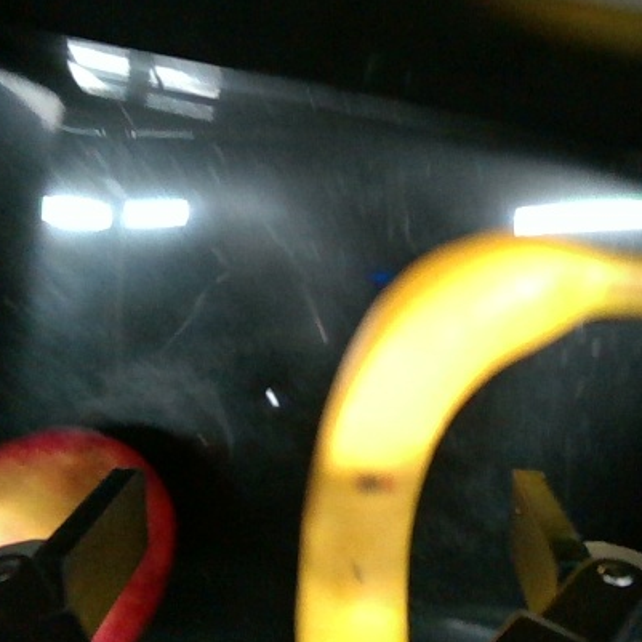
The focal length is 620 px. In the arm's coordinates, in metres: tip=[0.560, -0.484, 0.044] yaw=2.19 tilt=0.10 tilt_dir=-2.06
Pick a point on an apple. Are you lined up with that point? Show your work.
Apple: at (12, 497)
Spot straight below the gripper: (328, 507)
Error right in the image ≈ -0.080 m
Error up in the image ≈ 0.005 m
Image right, in the arm's axes = (cos(yaw), sin(yaw)) = (cos(2.19), sin(2.19)) = (-0.580, 0.814)
Image up, in the arm's axes = (-sin(yaw), cos(yaw)) = (-0.814, -0.580)
Move = error right · image right + error up · image up = -0.080 · (-0.580, 0.814) + 0.005 · (-0.814, -0.580) = (0.042, -0.068) m
Target = tip + move = (0.560, -0.484) + (0.042, -0.068) = (0.602, -0.552) m
Distance to move = √(0.042² + (-0.068)²) = 0.080 m
Lined up (within 0.02 m)? 0.080 ≥ 0.02, so no
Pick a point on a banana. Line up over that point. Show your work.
Banana: at (487, 298)
Spot straight below the gripper: (328, 507)
Error right in the image ≈ 0.042 m
Error up in the image ≈ 0.054 m
Image right, in the arm's axes = (cos(yaw), sin(yaw)) = (cos(2.19), sin(2.19)) = (-0.580, 0.814)
Image up, in the arm's axes = (-sin(yaw), cos(yaw)) = (-0.814, -0.580)
Move = error right · image right + error up · image up = 0.042 · (-0.580, 0.814) + 0.054 · (-0.814, -0.580) = (-0.068, 0.003) m
Target = tip + move = (0.560, -0.484) + (-0.068, 0.003) = (0.492, -0.481) m
Distance to move = √((-0.068)² + 0.003²) = 0.068 m
Lined up already (within 0.02 m)? 0.068 ≥ 0.02, so no
